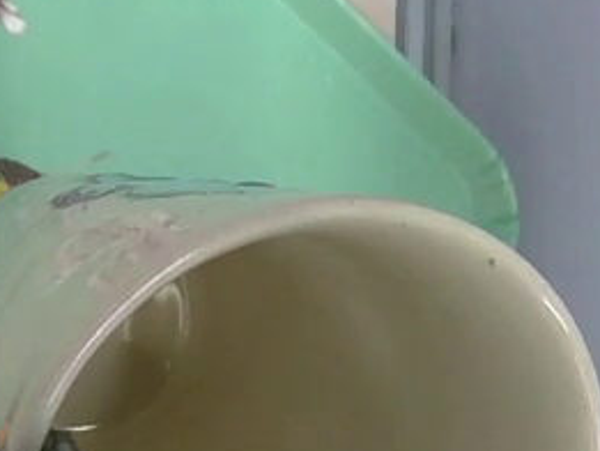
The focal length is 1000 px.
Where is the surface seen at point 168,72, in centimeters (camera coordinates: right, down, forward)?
(-5.3, -6.0, 39.7)

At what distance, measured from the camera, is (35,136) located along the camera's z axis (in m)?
0.368

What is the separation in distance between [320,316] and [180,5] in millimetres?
230

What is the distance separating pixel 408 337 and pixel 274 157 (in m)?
0.243

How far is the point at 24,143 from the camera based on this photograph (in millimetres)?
365

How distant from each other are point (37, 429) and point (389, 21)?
0.362m

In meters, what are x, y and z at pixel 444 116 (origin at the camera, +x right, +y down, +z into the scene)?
(0.057, -0.045, 0.453)

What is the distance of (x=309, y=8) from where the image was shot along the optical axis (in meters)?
0.426

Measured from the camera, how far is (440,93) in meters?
0.490

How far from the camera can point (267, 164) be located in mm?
420

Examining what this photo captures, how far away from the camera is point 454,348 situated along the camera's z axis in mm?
176

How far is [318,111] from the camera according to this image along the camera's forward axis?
433 mm

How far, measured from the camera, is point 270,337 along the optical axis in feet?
0.710

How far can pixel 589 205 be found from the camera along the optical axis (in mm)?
446

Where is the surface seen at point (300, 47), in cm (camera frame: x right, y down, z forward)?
(-0.3, -7.3, 42.9)
